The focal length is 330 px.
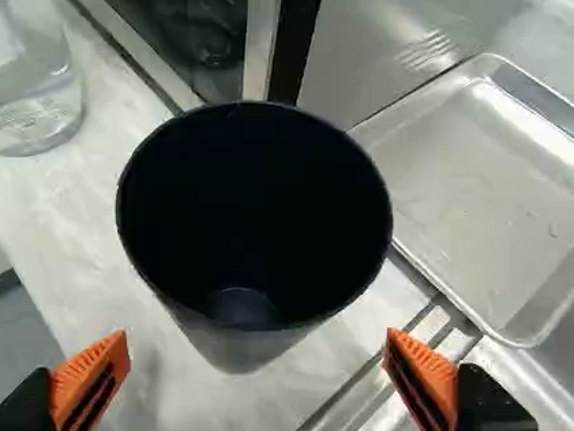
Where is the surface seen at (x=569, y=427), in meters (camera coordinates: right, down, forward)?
(0.279, 0.209, 0.318)

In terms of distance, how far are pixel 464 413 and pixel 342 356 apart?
14.0 cm

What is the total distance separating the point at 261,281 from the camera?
22.7 centimetres

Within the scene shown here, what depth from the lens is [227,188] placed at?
0.155m

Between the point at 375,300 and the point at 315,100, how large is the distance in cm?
16.5

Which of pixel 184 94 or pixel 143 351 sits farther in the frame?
pixel 184 94

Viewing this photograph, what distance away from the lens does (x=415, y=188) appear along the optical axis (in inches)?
13.75

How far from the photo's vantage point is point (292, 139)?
13.5 centimetres

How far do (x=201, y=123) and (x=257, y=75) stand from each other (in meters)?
0.097

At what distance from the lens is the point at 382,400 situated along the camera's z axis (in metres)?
0.233

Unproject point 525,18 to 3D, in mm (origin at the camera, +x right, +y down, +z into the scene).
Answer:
(279, -229, 446)

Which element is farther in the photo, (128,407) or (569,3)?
(569,3)

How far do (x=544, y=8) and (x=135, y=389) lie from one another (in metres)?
0.579

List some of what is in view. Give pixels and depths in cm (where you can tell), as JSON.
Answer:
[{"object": "cup", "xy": [242, 345]}, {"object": "countertop", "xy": [71, 253], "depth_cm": 24.9}]

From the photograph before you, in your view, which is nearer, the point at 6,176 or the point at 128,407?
the point at 128,407

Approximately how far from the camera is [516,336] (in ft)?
0.836

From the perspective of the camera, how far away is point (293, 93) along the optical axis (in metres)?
0.228

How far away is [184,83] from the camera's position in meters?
0.294
